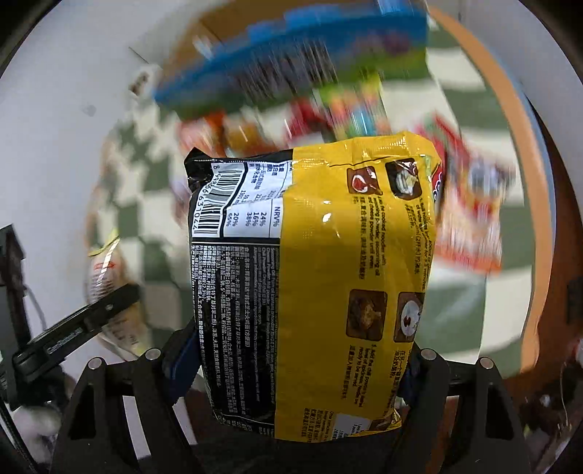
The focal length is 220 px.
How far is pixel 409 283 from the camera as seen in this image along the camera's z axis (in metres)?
0.066

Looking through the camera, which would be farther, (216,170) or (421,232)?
(216,170)

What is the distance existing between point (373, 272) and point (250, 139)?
0.686 feet

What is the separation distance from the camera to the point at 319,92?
0.644ft

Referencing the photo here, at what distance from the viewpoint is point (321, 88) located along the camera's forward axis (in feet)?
0.639

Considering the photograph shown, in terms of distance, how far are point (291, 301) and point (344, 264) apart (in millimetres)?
22

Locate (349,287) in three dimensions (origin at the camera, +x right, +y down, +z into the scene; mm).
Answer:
(20, 14, 71)

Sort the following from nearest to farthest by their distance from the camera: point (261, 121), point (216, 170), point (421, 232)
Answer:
1. point (421, 232)
2. point (216, 170)
3. point (261, 121)

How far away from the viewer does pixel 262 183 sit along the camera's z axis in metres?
0.083

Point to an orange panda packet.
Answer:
(470, 219)

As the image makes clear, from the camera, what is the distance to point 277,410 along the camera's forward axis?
0.077m

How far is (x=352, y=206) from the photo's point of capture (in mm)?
69

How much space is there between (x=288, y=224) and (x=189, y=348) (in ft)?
0.206

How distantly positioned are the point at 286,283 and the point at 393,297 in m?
0.036

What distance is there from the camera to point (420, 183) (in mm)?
69

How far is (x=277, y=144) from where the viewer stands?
0.696 ft

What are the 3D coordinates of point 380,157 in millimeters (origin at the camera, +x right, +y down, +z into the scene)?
(35, -34, 78)

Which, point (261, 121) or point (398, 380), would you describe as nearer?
point (398, 380)
